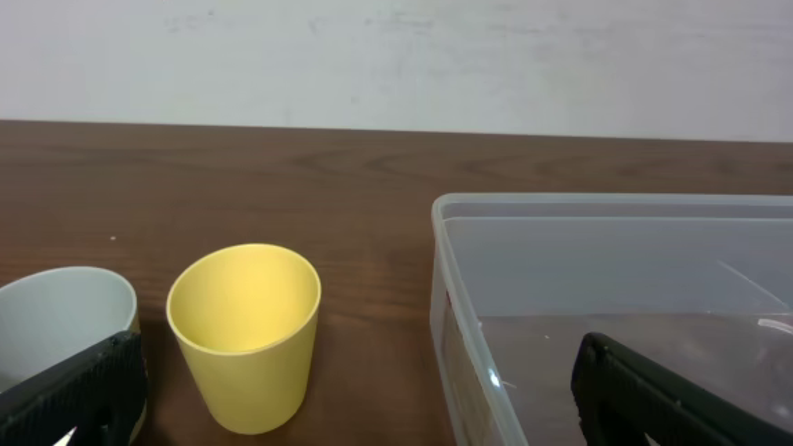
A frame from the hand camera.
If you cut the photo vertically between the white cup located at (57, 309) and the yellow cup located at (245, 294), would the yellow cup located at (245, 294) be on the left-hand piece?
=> no
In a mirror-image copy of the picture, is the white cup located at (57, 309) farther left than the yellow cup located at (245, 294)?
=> no
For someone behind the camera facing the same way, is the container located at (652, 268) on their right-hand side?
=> yes
